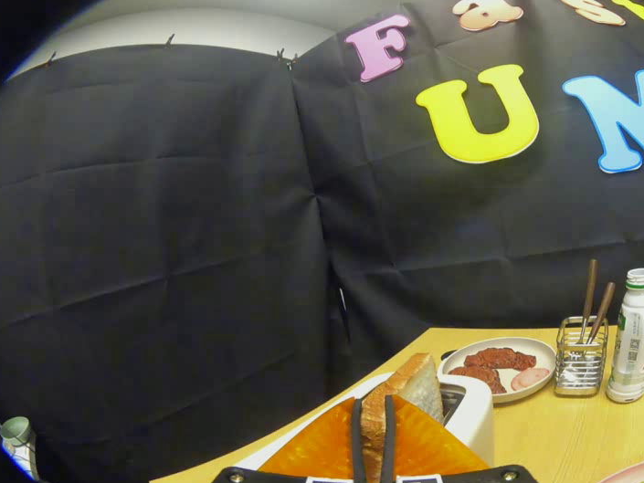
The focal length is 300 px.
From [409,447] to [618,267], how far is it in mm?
686

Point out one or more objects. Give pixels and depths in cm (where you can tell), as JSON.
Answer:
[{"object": "white bottle", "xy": [635, 337]}, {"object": "white toaster", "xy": [471, 411], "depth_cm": 14.2}, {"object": "small cup", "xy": [18, 433]}]

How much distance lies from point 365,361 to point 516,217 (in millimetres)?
757

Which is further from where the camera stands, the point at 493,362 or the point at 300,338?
the point at 300,338

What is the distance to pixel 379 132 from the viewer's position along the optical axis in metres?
0.868

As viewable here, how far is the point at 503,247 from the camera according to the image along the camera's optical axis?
0.623m

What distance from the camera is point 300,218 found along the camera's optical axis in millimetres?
998

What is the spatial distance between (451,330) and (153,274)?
76.8cm

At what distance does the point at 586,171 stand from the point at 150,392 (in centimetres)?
120.0

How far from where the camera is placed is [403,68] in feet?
2.563

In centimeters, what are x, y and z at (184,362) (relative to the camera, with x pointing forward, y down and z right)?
(65.9, 33.4, -37.1)

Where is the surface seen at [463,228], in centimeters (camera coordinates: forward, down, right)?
(70.1, -4.5, 35.5)

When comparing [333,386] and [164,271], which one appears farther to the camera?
[333,386]

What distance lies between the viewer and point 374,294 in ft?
3.075

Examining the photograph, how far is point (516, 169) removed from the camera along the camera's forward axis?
583mm

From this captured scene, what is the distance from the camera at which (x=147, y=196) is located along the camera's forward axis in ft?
2.285

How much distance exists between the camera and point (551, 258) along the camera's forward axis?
0.534m

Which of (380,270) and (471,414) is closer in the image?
(471,414)
